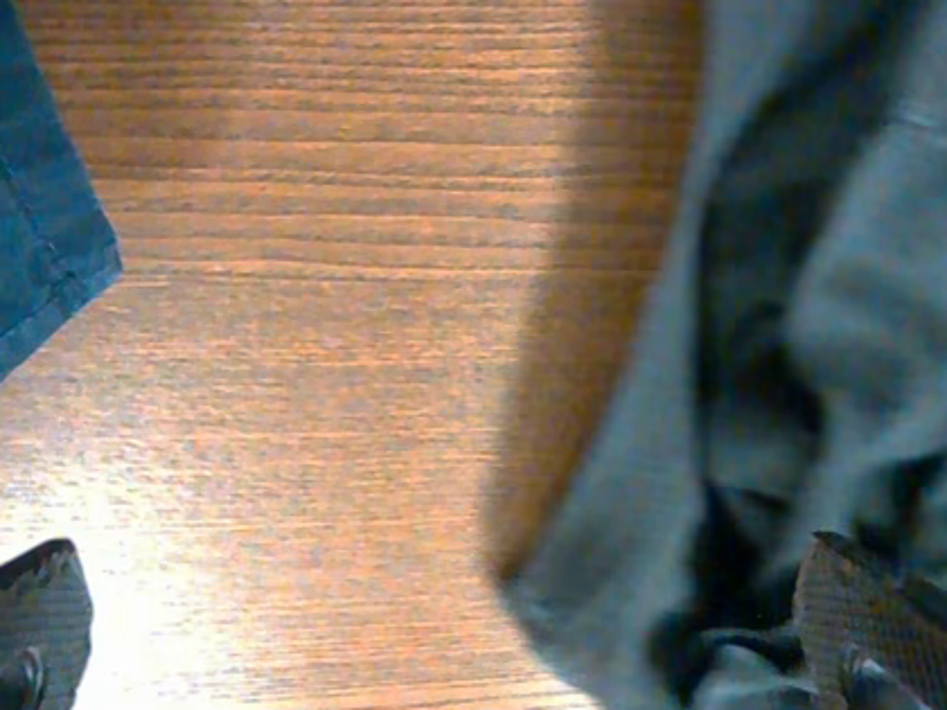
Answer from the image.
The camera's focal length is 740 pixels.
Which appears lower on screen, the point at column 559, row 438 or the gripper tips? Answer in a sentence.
The gripper tips are lower in the photo.
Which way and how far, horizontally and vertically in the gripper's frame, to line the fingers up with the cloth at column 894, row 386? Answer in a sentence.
Go 0.120 m to the right and 0.031 m down.
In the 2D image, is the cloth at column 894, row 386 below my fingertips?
No.
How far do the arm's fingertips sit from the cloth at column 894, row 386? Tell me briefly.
About 0.157 m from the cloth at column 894, row 386.
